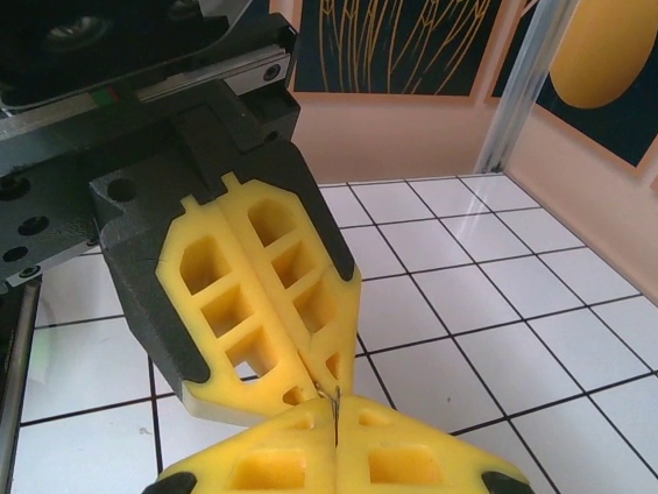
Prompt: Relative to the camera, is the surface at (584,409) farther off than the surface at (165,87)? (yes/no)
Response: yes

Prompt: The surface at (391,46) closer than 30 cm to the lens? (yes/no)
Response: no

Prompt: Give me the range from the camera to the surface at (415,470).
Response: 7.1 cm

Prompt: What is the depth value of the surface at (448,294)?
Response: 54.3 cm

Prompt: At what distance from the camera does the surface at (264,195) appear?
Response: 11.0 cm

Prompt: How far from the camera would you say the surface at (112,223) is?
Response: 9.6 cm

